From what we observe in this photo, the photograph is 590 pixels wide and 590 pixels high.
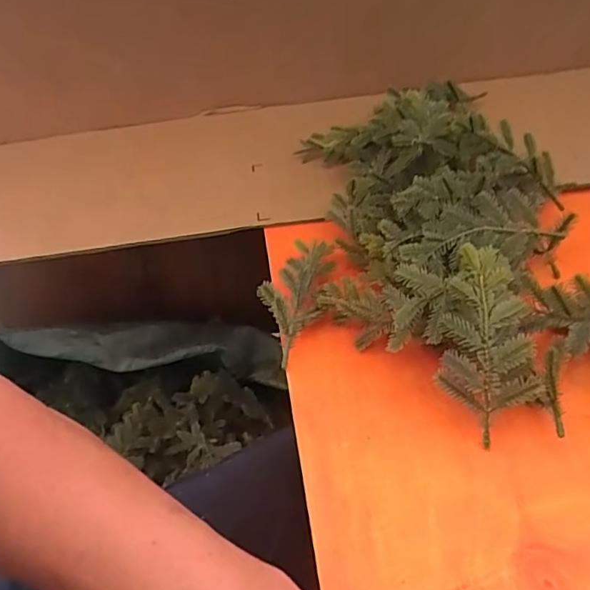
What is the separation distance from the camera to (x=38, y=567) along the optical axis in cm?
25.8

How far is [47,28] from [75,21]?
0.177ft

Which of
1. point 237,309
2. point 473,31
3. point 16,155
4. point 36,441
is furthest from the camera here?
point 237,309

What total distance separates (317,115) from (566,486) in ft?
1.727

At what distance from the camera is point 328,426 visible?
347 millimetres

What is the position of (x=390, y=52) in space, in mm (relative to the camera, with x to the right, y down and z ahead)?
(130, -331, 737)

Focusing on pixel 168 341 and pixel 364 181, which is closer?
pixel 364 181

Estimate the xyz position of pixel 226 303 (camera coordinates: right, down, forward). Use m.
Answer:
(-0.103, 0.013, 0.822)

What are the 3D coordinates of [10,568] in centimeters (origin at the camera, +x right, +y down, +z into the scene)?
(-13.9, 13.4, 26.5)

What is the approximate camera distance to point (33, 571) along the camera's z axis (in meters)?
0.261

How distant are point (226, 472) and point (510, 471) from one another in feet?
0.622

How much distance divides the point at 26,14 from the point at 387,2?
0.394 m

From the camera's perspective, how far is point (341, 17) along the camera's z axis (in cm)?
64.0

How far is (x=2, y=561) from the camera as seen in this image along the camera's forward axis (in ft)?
0.871

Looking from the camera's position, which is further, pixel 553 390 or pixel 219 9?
pixel 219 9

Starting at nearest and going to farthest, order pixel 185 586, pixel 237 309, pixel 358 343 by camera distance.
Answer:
pixel 185 586
pixel 358 343
pixel 237 309

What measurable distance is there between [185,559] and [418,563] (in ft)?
0.404

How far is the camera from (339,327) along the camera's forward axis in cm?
40.2

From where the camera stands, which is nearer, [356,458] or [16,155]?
[356,458]

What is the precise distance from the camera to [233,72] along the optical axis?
0.664 metres

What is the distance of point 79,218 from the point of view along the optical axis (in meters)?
0.667

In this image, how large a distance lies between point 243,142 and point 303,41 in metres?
0.144

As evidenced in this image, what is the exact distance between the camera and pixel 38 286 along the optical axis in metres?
0.759
